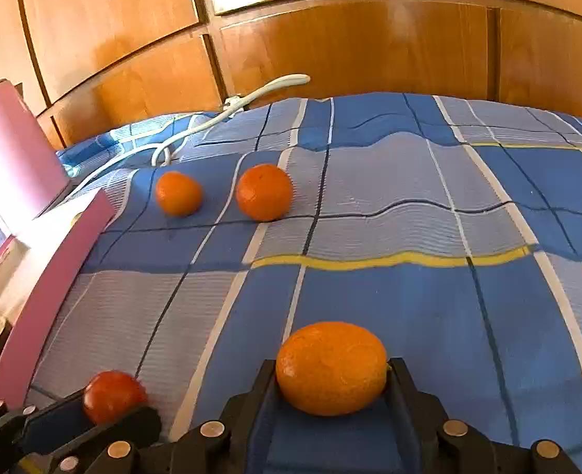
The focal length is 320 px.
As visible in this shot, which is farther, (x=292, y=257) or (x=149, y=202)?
(x=149, y=202)

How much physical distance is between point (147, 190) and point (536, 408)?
34.2 centimetres

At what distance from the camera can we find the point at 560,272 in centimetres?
12.6

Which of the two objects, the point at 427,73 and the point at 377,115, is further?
the point at 427,73

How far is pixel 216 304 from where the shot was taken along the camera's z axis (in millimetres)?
168

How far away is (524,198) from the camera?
0.181 metres

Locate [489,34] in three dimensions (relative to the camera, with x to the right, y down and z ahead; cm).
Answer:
(25.2, -29.2, 31.1)

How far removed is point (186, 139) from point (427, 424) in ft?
1.426

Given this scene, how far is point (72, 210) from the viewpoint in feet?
0.946

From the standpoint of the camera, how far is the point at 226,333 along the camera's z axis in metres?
0.150

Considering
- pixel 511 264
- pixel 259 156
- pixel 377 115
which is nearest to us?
pixel 511 264

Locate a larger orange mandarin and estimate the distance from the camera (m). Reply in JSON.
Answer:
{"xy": [331, 368], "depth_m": 0.094}

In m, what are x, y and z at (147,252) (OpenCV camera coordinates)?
(-0.110, 0.009, 0.228)

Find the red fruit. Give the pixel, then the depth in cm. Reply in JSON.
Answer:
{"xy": [113, 396], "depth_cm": 10.6}

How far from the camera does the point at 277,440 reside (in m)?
0.101

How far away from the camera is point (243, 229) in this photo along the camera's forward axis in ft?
0.730

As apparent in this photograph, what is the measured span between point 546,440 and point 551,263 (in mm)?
117

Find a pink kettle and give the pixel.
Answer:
(6, 153)

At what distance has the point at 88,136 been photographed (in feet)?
1.688

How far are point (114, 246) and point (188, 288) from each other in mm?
113
